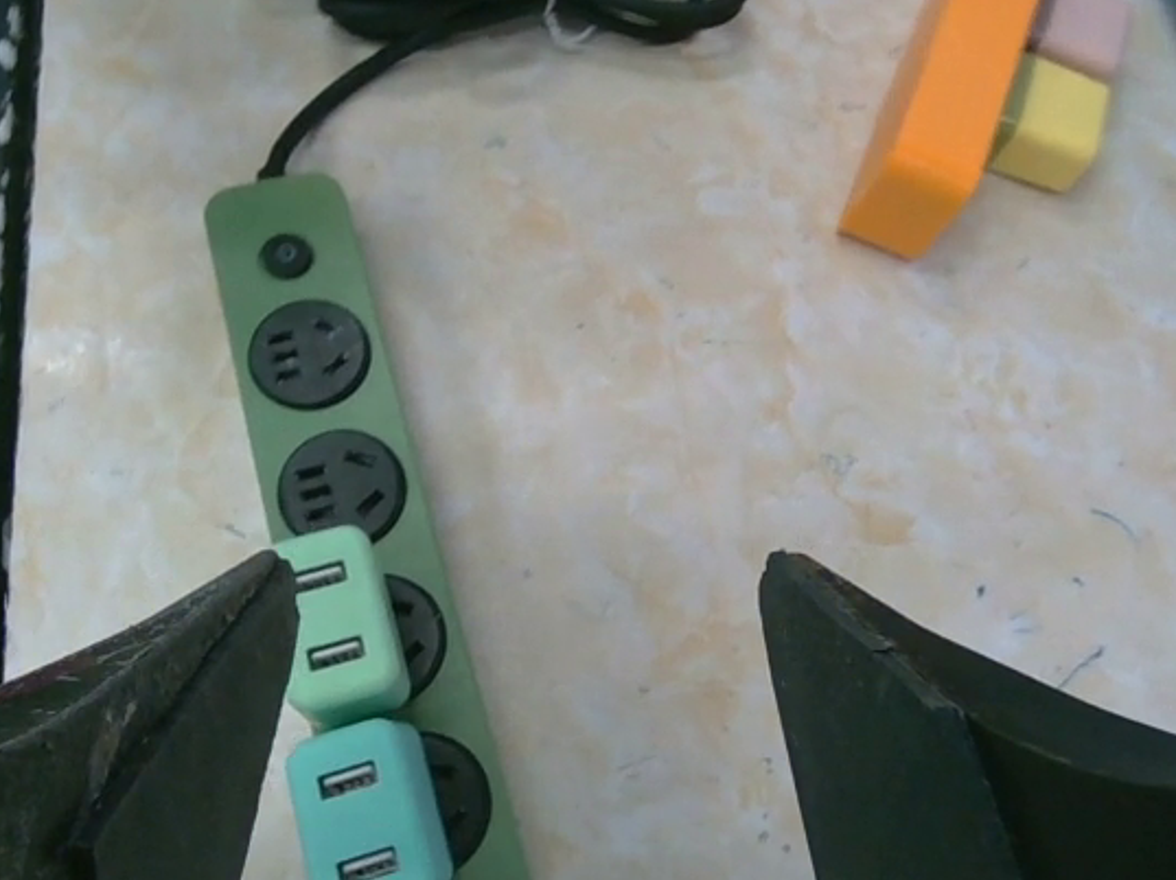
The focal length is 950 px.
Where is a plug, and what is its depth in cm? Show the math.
Pixel: (369, 819)
Endpoints: (302, 840), (435, 807)
Apparent size = √((435 − 302)² + (840 − 807)²) = 137 px
True size ≈ 2.8 cm
Depth = focal length × true size ÷ apparent size = 950 × 2.8 ÷ 137 = 19.4 cm
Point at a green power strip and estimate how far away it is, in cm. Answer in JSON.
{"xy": [277, 222], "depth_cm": 30.3}
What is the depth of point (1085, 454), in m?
0.33
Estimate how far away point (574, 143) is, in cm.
36.0
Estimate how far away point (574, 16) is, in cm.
37.0
